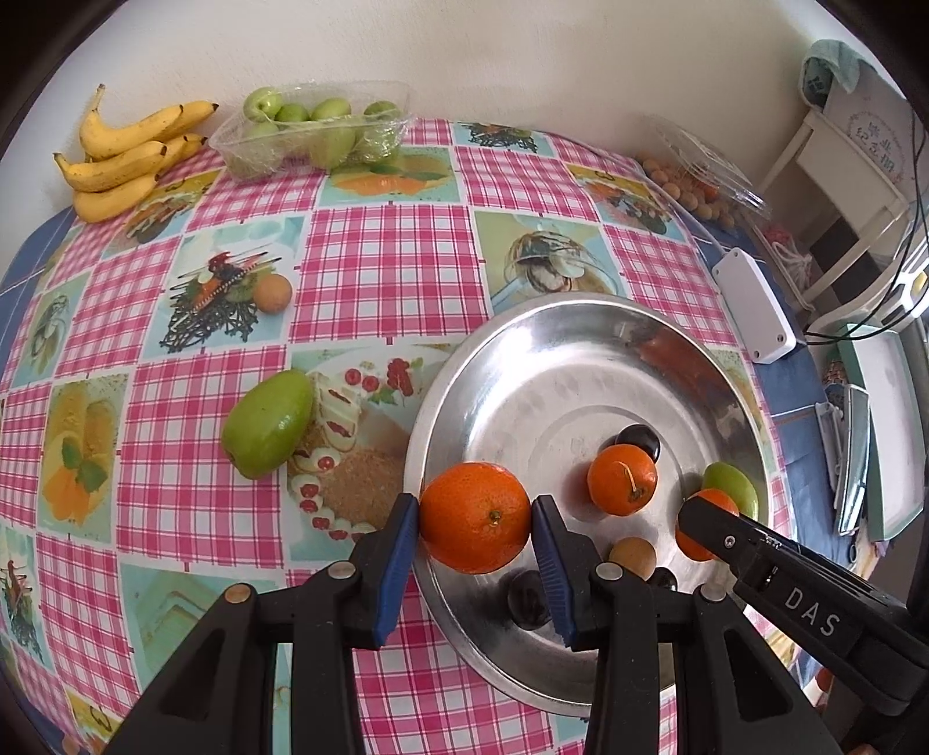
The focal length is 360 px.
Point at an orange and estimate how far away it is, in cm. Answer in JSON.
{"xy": [475, 520], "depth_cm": 11.0}
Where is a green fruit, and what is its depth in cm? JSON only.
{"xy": [262, 431], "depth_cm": 13.9}
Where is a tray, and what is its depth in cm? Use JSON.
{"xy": [533, 391], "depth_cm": 20.2}
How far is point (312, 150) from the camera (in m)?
0.223
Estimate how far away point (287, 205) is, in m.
0.226
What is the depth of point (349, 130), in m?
0.212
